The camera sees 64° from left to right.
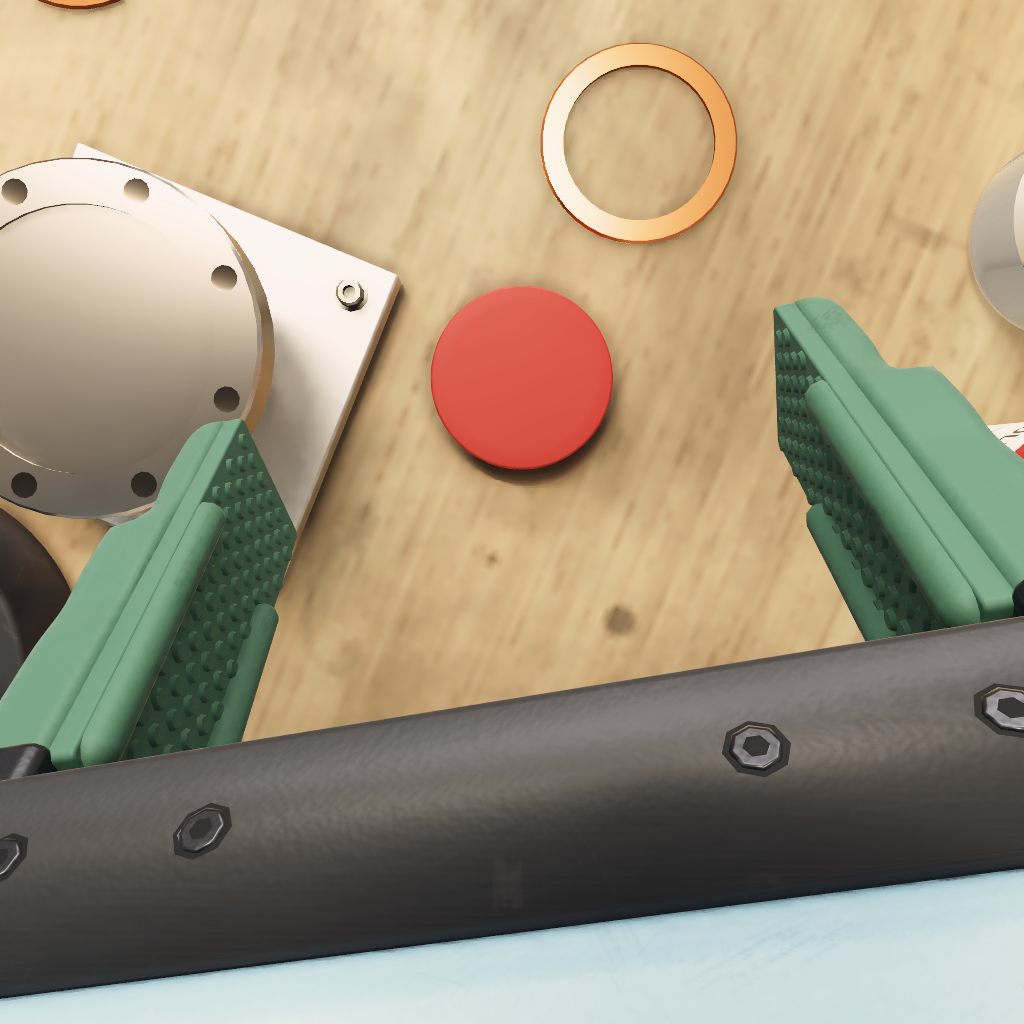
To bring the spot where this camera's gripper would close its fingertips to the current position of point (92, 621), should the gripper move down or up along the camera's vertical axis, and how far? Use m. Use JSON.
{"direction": "down", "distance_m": 0.030}

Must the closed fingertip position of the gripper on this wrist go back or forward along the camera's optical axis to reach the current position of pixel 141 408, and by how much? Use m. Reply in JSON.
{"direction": "forward", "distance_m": 0.110}

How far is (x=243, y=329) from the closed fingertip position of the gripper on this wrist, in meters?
0.144

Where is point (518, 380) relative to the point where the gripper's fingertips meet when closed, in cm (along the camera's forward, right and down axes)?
(18.0, 0.2, -3.8)

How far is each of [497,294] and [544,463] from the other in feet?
0.231

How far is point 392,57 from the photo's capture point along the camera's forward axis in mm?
342

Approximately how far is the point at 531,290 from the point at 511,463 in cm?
7.0

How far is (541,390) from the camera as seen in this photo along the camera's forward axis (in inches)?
13.11

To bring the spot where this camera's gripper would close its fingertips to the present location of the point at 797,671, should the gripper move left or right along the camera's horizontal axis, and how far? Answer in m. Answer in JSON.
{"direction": "right", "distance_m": 0.022}

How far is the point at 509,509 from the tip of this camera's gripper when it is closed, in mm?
199

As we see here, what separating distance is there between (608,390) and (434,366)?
0.071m

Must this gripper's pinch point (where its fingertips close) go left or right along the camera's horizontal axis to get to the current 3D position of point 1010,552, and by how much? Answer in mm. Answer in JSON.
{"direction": "right", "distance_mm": 49}

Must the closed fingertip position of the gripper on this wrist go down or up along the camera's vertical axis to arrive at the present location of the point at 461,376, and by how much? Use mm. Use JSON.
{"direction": "up", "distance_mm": 39}

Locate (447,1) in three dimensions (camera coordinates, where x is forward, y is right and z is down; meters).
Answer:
(0.341, -0.027, -0.212)

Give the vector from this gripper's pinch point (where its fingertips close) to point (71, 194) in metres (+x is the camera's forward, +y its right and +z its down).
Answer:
(0.105, -0.139, -0.084)

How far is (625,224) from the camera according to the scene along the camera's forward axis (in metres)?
0.344

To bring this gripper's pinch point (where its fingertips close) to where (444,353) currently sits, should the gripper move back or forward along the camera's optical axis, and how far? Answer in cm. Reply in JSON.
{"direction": "forward", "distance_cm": 17.9}

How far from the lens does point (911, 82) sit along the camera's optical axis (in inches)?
13.54

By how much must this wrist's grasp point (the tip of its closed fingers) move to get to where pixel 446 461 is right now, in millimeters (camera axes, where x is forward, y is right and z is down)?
(197, -28, -6)

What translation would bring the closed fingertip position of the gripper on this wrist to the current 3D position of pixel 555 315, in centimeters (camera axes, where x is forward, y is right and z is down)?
(17.9, 1.7, -6.4)
